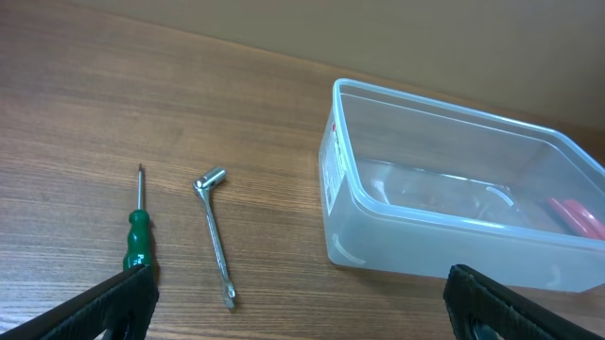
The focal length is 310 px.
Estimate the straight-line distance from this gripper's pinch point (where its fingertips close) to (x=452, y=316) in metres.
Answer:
0.047

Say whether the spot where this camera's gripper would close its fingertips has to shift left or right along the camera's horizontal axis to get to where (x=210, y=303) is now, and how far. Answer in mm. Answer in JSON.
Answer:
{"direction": "left", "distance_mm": 68}

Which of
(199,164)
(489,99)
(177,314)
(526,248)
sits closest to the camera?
(177,314)

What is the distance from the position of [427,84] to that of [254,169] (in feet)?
1.557

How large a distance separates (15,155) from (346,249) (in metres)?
0.311

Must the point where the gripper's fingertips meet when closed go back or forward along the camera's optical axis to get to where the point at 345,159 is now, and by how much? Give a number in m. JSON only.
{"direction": "forward", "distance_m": 0.142}

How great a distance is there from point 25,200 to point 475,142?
1.544ft

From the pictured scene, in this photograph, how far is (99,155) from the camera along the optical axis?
0.302 metres

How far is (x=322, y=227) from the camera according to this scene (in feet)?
1.009

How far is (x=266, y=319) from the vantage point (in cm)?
23.0

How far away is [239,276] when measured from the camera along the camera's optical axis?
0.249 m

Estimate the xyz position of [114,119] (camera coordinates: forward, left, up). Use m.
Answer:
(0.344, 0.212, 0.058)

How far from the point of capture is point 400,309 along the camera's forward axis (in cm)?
26.5

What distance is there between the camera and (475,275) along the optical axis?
0.082 metres

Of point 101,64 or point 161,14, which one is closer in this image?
point 101,64

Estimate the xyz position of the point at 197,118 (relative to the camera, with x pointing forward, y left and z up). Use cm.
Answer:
(38.3, 13.2, 6.6)

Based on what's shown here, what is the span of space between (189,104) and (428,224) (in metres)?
0.325

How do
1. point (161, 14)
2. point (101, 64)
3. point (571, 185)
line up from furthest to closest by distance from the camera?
point (161, 14)
point (101, 64)
point (571, 185)

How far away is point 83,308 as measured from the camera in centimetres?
6.6

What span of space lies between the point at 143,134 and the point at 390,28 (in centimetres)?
46.5

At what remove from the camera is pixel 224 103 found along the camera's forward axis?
0.420m

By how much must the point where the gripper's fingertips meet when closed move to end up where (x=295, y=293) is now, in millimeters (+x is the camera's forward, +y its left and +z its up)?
(156, 5, -67)

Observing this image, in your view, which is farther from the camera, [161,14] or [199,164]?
[161,14]

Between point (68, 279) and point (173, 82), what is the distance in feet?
0.958

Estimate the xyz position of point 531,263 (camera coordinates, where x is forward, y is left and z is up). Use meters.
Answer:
(0.267, -0.201, -0.081)

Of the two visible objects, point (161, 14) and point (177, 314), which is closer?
point (177, 314)

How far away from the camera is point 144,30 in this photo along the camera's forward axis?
20.34 inches
